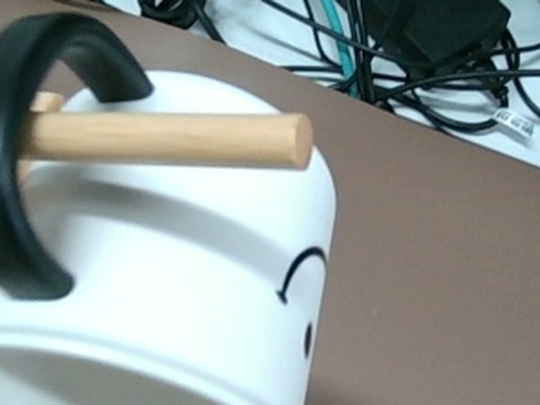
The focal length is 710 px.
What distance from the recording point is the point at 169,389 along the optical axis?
0.199 metres

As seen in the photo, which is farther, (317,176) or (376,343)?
(376,343)

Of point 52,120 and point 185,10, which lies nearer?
point 52,120

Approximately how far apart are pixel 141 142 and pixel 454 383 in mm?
363

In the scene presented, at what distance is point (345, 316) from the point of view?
45.6 centimetres

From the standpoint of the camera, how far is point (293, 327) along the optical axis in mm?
165

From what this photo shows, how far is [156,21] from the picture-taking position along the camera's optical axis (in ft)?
1.806

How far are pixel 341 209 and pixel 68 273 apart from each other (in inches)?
14.04

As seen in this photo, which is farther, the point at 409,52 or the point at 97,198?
the point at 409,52

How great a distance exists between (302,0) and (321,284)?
0.433 m

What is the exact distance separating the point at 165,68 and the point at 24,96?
404mm

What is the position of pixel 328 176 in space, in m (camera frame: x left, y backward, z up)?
(-0.016, -0.196, 0.007)

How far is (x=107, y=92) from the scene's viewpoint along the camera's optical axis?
175 mm

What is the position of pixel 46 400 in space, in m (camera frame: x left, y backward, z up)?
(0.064, -0.199, -0.056)

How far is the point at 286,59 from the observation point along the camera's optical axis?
0.553 meters

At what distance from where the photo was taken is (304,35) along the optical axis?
1.850ft

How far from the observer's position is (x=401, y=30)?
1.753ft

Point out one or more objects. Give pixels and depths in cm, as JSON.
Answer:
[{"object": "wooden peg", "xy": [172, 140], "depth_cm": 12.6}]
